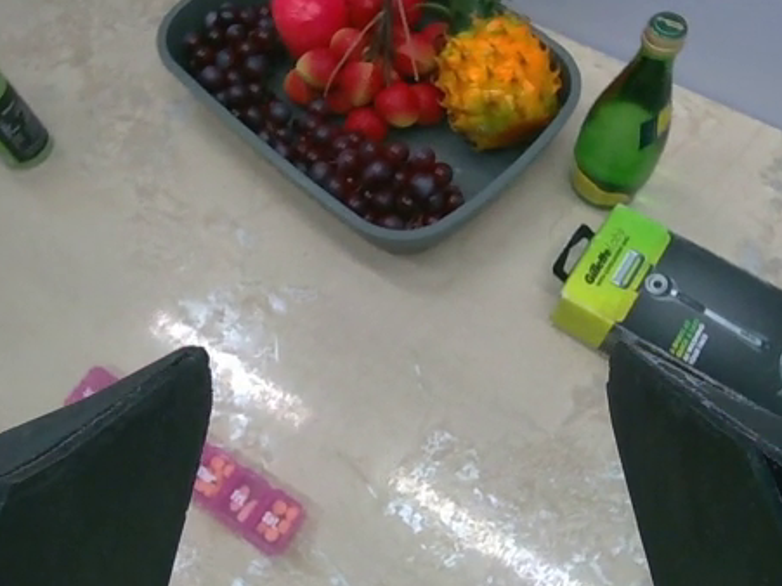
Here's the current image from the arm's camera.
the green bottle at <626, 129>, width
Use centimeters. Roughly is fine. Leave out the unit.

6

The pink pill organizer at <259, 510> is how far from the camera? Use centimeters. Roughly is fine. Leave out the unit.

48

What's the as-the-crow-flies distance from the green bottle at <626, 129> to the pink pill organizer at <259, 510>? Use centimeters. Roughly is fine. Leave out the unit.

39

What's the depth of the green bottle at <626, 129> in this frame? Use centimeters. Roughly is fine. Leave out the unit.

51

